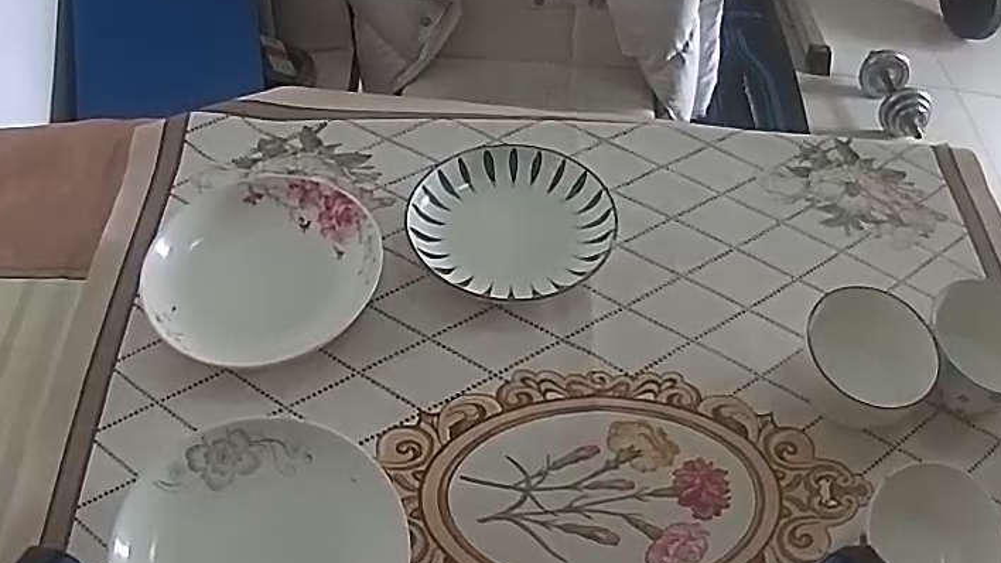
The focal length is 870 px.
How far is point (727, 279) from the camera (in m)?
0.73
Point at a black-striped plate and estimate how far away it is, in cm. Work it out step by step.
Location: (508, 221)
Opposite edges: (407, 222), (617, 222)
Span in pixels = 617 - 407 = 210 px
Actual span: about 18.5 cm
Distance = focal length * actual span / span in pixels = 870 * 18.5 / 210 = 76.6 cm
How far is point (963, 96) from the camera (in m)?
2.02
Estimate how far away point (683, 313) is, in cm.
70.5
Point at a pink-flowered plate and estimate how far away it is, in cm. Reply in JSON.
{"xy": [265, 265], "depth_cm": 75.0}
